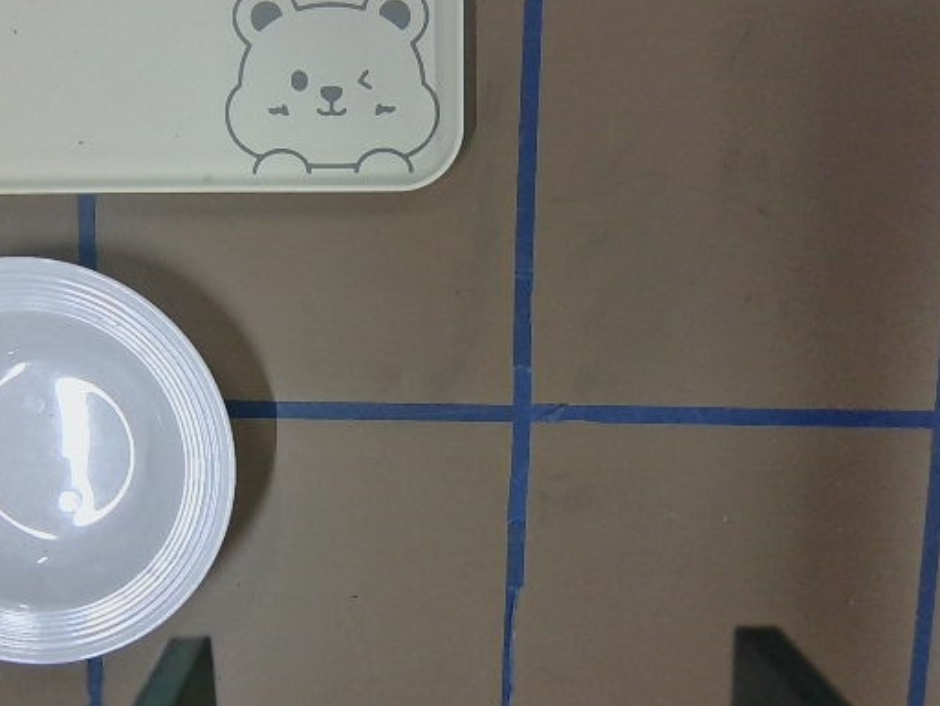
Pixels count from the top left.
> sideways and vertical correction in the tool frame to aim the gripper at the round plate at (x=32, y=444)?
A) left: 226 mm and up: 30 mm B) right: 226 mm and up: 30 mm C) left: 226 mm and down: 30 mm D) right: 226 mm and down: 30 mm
C)
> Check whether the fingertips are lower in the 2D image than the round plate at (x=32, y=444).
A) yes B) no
A)
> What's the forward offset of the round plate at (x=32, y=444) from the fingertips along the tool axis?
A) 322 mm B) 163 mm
A)
